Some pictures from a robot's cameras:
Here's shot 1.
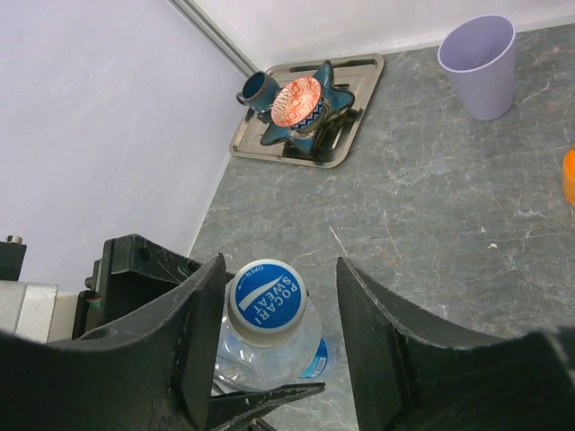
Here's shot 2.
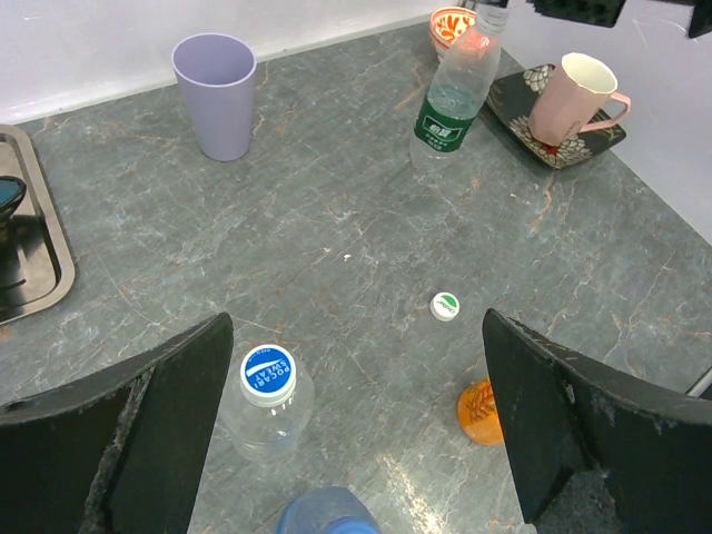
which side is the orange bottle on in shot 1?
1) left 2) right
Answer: 2)
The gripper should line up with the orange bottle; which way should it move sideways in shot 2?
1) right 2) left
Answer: 1)
